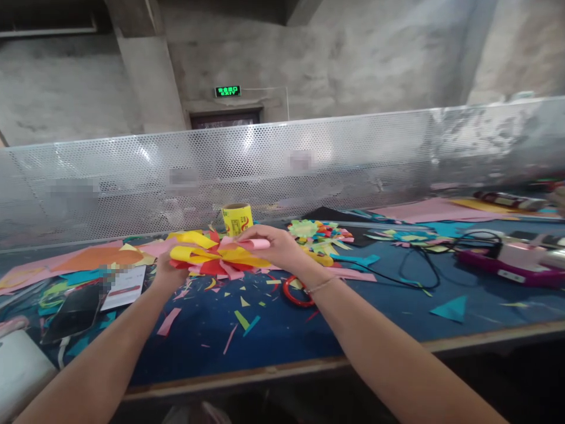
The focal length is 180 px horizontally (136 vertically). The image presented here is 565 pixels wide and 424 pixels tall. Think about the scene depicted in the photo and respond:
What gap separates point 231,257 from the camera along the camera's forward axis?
0.326 meters

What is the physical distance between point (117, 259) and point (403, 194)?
49.68 inches

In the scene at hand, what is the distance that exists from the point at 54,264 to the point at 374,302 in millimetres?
843

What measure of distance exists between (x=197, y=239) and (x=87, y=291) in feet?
1.018

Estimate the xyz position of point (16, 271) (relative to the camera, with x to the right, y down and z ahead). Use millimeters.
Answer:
(-802, 253, 342)

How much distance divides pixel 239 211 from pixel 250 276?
0.736ft

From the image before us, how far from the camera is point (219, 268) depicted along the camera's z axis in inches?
11.38

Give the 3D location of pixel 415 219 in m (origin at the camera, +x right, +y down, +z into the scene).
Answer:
(0.432, 0.033, 0.825)

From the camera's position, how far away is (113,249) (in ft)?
1.662

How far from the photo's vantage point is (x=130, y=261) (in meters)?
0.429

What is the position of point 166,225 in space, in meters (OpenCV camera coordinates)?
(-0.506, 0.082, 0.714)

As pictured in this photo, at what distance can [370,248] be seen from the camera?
589mm

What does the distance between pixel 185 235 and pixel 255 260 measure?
0.173 meters

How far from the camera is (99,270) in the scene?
1.230ft

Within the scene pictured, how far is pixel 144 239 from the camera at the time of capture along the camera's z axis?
608 mm

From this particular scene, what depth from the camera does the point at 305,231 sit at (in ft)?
2.063

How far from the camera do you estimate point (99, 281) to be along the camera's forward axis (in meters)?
0.334
